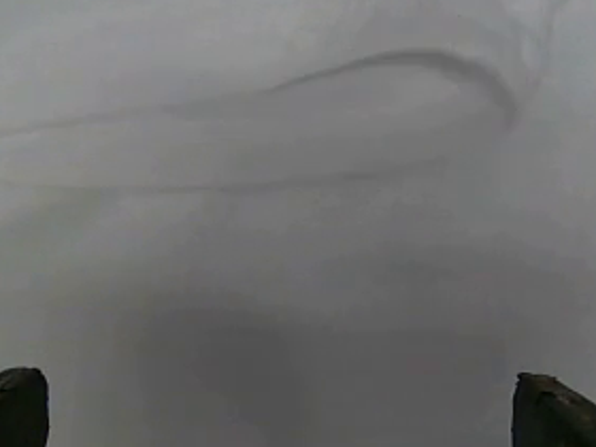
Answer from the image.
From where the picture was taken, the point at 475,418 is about 20.6 centimeters away.
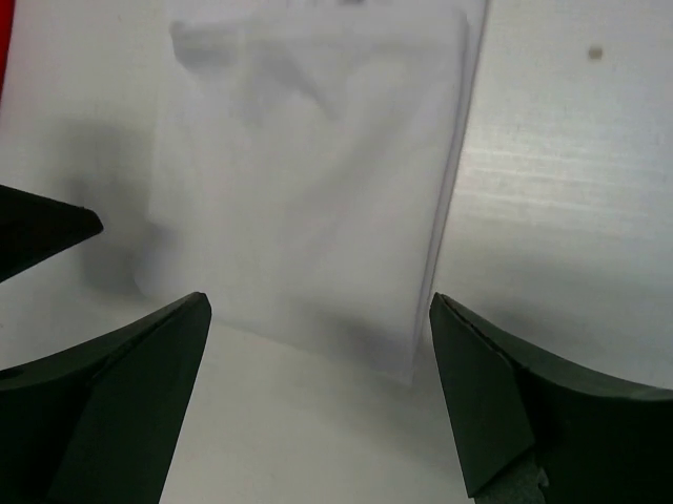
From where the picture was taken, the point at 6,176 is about 38.8 centimeters away.
